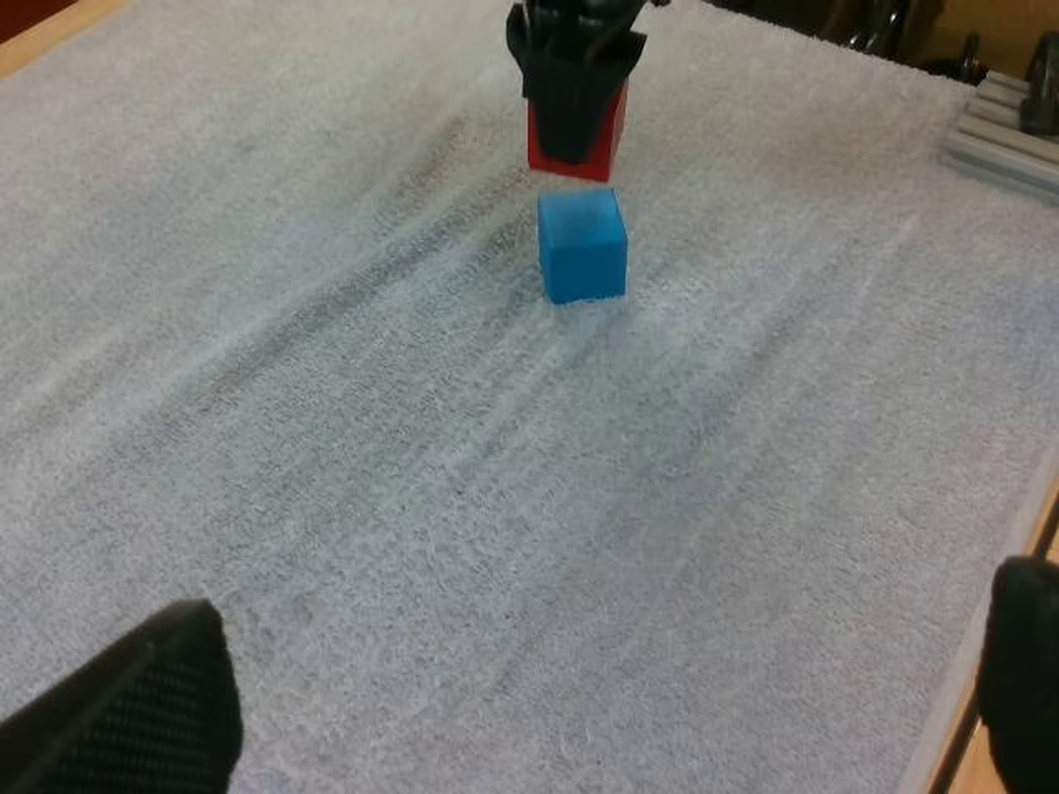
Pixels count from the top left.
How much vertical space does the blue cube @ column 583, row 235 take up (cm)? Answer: 2.9 cm
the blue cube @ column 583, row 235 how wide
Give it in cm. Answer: 3.9 cm
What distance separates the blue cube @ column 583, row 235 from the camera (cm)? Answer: 45.7 cm
